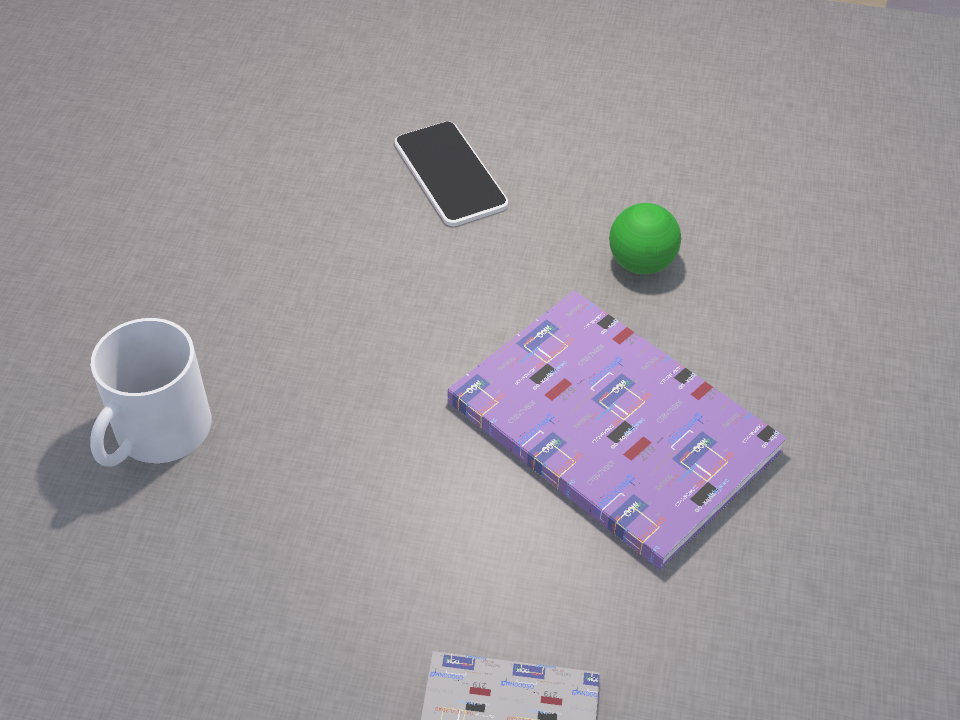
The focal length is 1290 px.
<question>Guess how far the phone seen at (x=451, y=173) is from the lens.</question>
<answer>Approx. 129.5 cm</answer>
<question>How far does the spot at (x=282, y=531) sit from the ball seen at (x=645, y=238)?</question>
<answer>Approx. 41.8 cm</answer>
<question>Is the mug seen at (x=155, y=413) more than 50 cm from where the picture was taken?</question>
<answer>Yes</answer>
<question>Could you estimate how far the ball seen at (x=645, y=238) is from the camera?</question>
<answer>Approx. 116.9 cm</answer>
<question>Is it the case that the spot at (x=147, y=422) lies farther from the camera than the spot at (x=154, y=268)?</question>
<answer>No</answer>
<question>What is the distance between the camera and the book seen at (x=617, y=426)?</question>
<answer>Approx. 108.2 cm</answer>
